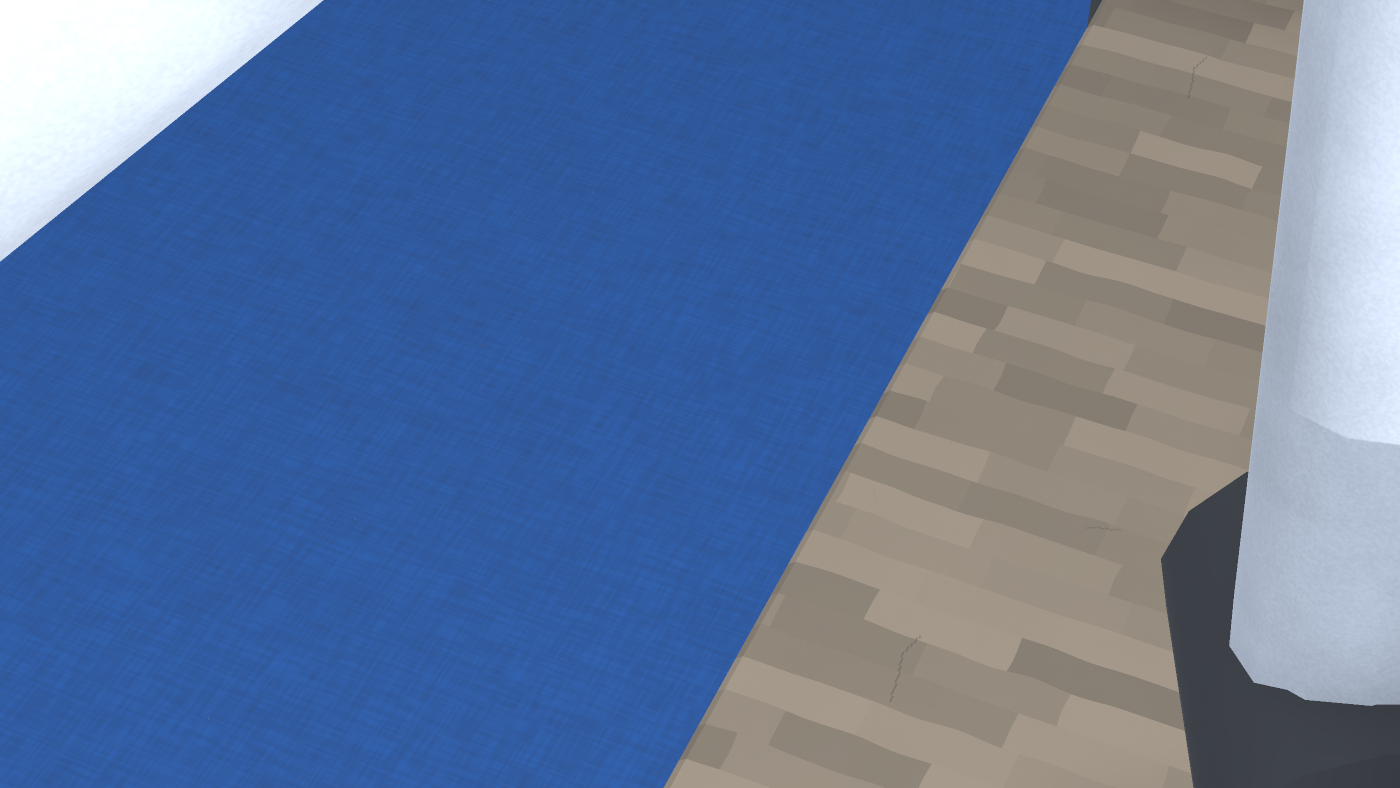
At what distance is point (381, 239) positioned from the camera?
2115 millimetres

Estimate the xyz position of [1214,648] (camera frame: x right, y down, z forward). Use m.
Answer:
(0.095, 0.047, 0.466)

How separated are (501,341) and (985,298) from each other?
4.368 ft

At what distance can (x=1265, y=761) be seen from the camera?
17.38 inches

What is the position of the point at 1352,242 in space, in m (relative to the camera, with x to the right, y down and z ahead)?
(0.096, -0.022, 0.371)

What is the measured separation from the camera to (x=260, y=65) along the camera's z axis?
7.474ft

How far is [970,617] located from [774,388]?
4.465 feet

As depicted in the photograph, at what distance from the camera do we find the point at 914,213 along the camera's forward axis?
2.148 m

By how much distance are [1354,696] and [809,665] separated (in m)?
0.210

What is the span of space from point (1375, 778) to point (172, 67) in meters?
0.268

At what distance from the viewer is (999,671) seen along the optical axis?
62.7cm

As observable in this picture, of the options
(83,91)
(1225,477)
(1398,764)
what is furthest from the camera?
(1225,477)

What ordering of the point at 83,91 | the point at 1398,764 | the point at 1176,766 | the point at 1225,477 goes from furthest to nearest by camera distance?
the point at 1225,477 > the point at 1176,766 > the point at 1398,764 > the point at 83,91

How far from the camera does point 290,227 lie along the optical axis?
6.970 feet

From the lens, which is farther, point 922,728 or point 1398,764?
point 922,728

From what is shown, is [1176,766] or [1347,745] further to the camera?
[1176,766]

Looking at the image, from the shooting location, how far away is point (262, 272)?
2.085 metres

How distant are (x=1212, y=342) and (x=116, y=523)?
131.7 centimetres

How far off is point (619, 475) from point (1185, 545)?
144.9 centimetres

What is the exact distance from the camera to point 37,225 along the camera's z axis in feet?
0.863

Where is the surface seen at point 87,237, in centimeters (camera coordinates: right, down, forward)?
(-51.1, -13.1, 211.2)

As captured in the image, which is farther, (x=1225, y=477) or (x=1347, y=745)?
(x=1225, y=477)

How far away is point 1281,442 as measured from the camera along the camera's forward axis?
1.349 feet
